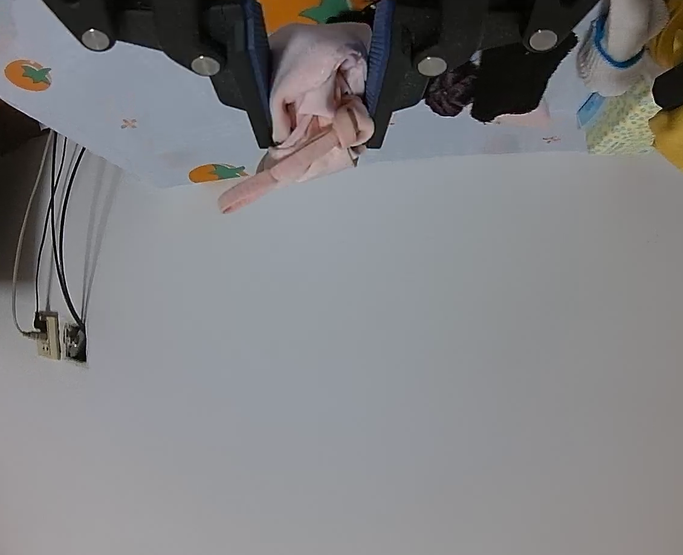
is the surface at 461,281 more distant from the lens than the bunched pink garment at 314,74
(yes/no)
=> yes
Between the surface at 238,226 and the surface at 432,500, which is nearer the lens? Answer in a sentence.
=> Of the surface at 432,500 and the surface at 238,226, nearest the camera position is the surface at 432,500.
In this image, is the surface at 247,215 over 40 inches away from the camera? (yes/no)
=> no
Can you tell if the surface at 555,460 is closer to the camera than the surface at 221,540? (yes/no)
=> yes
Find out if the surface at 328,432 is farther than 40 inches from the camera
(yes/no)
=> no
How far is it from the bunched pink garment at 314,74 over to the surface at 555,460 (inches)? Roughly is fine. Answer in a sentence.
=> The surface at 555,460 lies at a distance from the bunched pink garment at 314,74 of about 20 inches.
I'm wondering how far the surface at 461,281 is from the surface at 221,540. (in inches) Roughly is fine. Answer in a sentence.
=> Going straight from the surface at 221,540 to the surface at 461,281 covers 21 inches.
